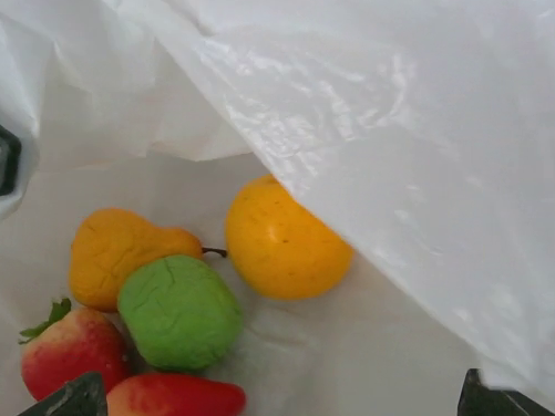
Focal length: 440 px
What lateral direction should the gripper take to approach the orange pear?
[A] left
[B] right
=> [A] left
In the photo, is the orange pear further right or further left than the yellow-orange citrus?
[A] right
[B] left
=> [B] left
Given that the green apple won't move, must the yellow-orange citrus go left or right to reach it?
[A] right
[B] left
=> [B] left
in the picture, is the yellow-orange citrus down or up relative to the green apple?
[A] down
[B] up
=> [B] up
Will moving the gripper forward by 40 centimetres undershoot the orange pear at the fingertips?
[A] Yes
[B] No
=> [B] No
